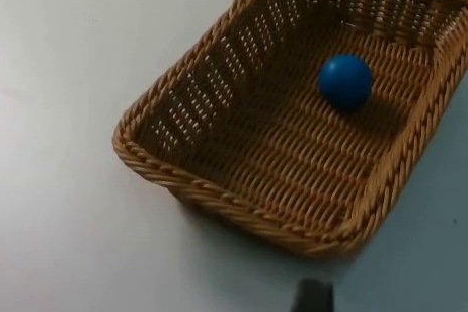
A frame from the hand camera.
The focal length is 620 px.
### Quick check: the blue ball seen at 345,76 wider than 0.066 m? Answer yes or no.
no

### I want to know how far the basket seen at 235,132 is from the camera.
approx. 51.6 cm

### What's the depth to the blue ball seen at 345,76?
approx. 50.5 cm

